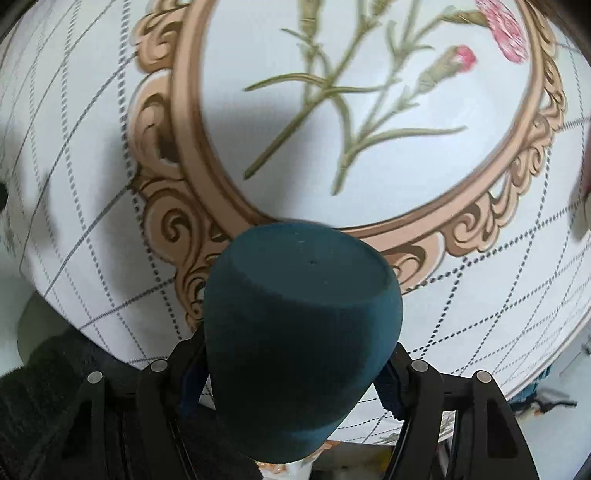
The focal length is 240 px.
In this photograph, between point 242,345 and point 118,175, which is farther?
point 118,175

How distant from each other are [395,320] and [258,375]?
1.81 inches

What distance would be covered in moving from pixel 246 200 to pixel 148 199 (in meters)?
0.062

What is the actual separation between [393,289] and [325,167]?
0.065 meters

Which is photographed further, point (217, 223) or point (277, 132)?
point (217, 223)

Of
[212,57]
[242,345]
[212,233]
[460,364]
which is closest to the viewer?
[242,345]

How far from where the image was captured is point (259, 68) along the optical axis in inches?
3.50

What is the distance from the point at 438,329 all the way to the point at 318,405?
14.3 centimetres

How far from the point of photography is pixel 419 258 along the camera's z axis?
5.08 inches

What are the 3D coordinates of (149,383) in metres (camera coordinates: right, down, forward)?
(-0.049, 0.048, 0.059)

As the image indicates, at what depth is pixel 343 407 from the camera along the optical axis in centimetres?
6.7

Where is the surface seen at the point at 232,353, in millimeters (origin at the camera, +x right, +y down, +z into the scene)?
(-19, 34, 64)

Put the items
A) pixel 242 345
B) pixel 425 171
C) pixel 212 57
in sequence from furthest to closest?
pixel 425 171 → pixel 212 57 → pixel 242 345

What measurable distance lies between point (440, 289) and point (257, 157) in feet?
0.459

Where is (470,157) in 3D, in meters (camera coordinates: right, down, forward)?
(0.096, -0.047, 0.099)

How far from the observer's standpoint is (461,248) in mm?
123

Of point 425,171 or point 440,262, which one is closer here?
point 425,171

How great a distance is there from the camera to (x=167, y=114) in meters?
0.099

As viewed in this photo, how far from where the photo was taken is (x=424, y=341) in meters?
0.162

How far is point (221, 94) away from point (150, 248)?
4.10 inches

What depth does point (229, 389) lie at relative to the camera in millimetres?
70

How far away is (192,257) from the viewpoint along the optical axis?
5.37 inches

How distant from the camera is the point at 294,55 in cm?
8.6
